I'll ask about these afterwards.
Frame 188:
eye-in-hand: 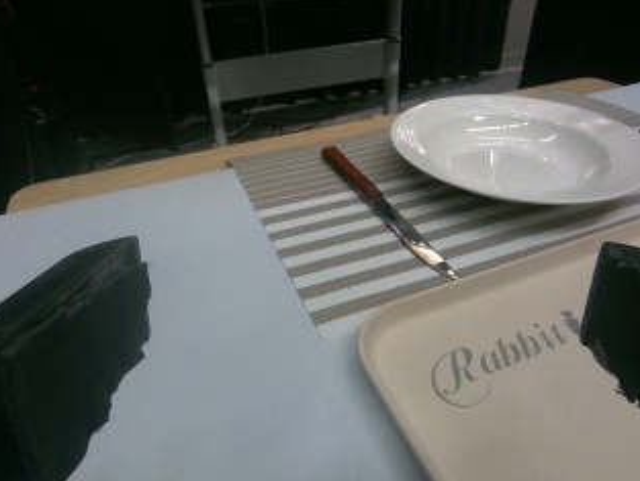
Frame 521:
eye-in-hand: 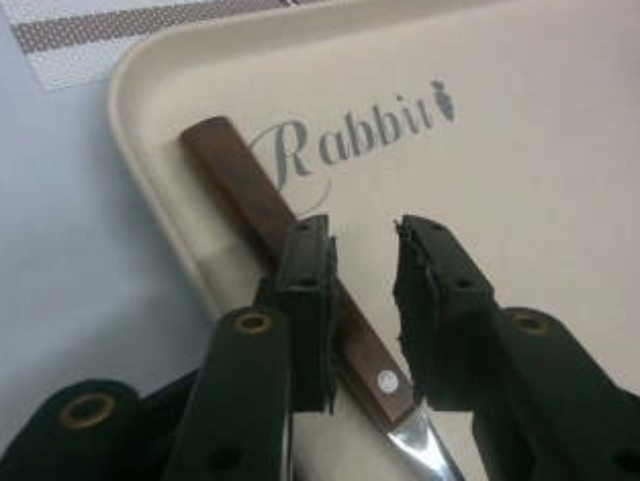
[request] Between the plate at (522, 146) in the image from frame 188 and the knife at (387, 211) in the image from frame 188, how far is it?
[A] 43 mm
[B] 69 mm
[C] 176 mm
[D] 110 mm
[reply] C
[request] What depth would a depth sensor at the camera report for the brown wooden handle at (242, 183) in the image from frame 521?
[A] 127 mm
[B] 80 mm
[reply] A
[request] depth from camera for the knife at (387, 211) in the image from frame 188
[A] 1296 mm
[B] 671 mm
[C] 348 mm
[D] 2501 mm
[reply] C
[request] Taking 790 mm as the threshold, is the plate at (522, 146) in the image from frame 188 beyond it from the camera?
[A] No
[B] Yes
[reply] A
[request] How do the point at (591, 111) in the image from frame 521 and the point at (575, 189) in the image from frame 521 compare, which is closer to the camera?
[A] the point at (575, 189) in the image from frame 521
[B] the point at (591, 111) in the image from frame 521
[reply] A
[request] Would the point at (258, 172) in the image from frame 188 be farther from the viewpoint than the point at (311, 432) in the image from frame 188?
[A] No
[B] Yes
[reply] B
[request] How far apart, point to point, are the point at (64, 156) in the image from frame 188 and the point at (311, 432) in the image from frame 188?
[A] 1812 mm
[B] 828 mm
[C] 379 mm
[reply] A
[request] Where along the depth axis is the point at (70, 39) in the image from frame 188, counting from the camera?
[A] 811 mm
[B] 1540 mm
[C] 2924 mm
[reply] B
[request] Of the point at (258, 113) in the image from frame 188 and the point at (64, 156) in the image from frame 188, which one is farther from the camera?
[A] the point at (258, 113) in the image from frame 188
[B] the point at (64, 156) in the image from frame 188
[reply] A
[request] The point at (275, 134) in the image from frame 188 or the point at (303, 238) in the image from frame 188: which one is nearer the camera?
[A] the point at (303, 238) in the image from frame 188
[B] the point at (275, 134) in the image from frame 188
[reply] A
